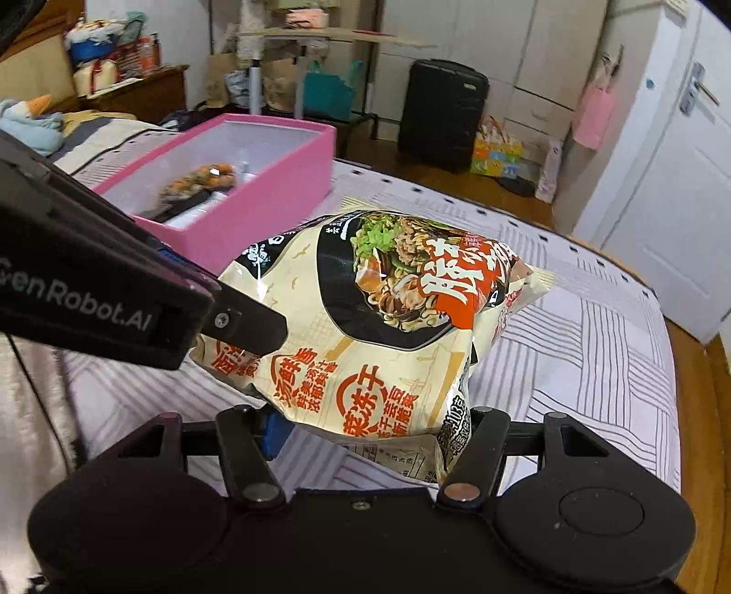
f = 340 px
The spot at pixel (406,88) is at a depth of 1278 millimeters.
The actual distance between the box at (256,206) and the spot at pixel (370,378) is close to 283 millimeters.
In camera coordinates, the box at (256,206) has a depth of 337 millimeters.
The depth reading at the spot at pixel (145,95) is 927 millimeters.
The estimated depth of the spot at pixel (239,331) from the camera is 100 millimeters.
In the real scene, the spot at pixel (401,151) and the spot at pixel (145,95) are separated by 1204 millimeters, point to point.
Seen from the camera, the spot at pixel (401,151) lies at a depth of 1526 millimeters.
